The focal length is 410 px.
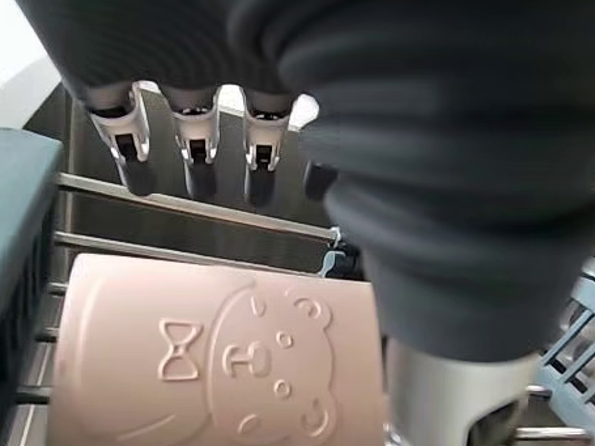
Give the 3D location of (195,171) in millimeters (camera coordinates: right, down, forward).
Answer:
(-41, -20, 165)

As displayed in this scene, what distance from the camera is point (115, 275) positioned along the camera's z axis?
113 millimetres

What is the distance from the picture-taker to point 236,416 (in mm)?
100

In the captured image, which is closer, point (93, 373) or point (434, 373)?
point (434, 373)

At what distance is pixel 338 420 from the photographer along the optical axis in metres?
0.11

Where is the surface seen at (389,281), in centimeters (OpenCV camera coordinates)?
(1.4, 1.0, 6.6)

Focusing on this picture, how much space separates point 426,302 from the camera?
0.207 feet

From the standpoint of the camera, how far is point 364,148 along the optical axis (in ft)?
0.19

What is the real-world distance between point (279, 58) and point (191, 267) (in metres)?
0.08

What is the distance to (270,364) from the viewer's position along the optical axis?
107 mm

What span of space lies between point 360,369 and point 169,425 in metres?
0.06

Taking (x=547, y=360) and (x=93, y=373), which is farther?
(x=547, y=360)

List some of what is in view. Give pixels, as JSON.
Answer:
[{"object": "pink mug", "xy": [216, 387]}]

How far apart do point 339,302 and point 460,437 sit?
60 millimetres

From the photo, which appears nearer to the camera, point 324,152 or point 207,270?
point 324,152

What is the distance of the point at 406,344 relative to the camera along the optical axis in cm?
7.0

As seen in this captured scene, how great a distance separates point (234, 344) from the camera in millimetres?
107

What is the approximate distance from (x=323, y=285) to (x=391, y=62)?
9.1 centimetres
